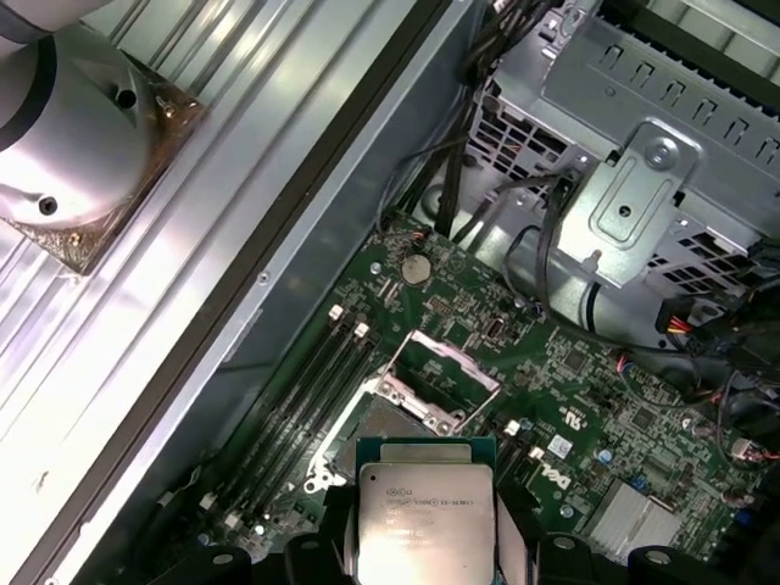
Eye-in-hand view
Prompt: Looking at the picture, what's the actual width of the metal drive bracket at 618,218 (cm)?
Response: Around 4.8 cm across.

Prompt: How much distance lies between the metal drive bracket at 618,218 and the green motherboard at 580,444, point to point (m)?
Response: 0.155 m

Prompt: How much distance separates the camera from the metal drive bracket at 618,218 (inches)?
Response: It's roughly 9.8 in from the lens.

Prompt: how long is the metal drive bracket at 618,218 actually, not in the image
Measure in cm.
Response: Estimated 8.5 cm.

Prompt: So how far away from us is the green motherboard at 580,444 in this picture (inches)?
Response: Roughly 12.5 in from the viewpoint.

